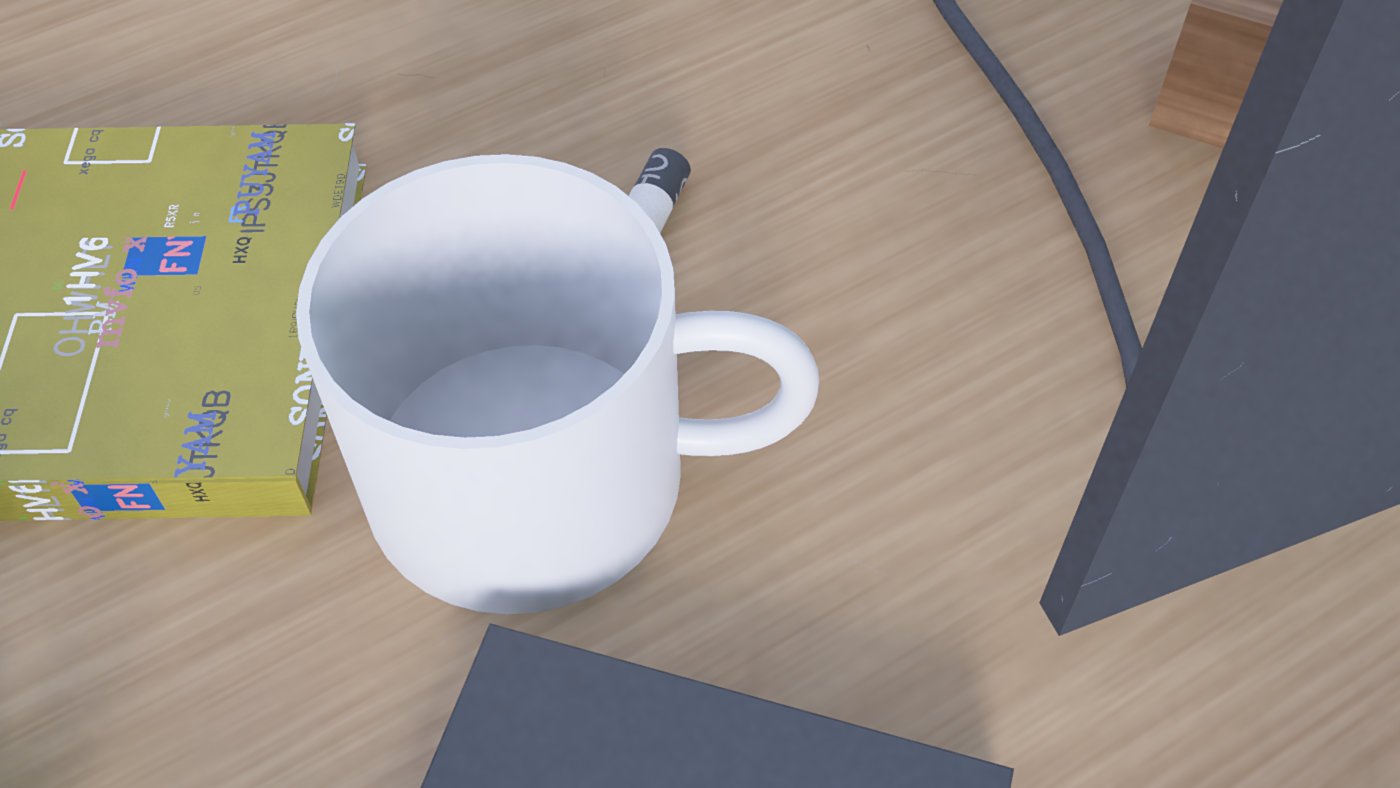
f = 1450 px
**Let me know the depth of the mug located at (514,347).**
0.436 m

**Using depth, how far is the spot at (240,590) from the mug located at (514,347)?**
0.105 m

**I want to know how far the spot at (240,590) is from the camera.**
0.394 m

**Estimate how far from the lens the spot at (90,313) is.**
0.424 m

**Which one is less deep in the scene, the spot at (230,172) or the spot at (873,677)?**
the spot at (873,677)

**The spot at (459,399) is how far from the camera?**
0.425 m

